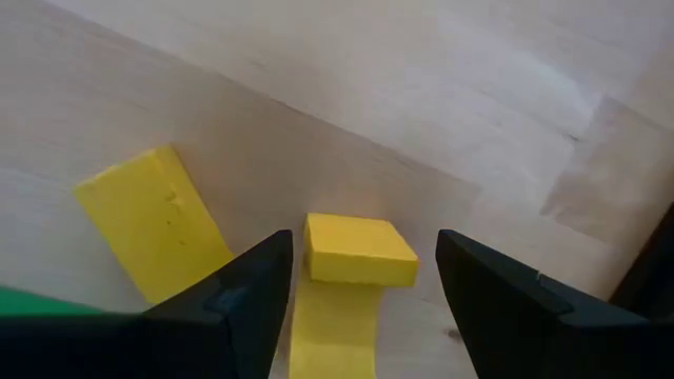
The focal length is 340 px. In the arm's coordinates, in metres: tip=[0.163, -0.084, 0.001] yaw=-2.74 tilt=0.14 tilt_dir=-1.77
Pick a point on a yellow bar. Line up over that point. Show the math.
Yellow bar: at (357, 253)
Where the gripper would land: (368, 245)
Offset right in the image: about -0.007 m
Offset up in the image: about 0.005 m (measured parallel to the ground, though from here the point appears below the landing spot)
Image right, in the arm's axes = (cos(yaw), sin(yaw)) = (cos(-2.74), sin(-2.74)) = (-0.920, -0.391)
Image up, in the arm's axes = (-sin(yaw), cos(yaw)) = (0.391, -0.920)
Move = offset right * image right + offset up * image up = -0.007 * (-0.920, -0.391) + 0.005 * (0.391, -0.920) = (0.008, -0.002) m
New position = tip + move = (0.163, -0.084) + (0.008, -0.002) = (0.171, -0.086) m
Distance to move = sqrt(0.008^2 + (-0.002)^2) = 0.008 m
Lined up to begin with (within 0.02 m)? 0.008 < 0.02, so yes
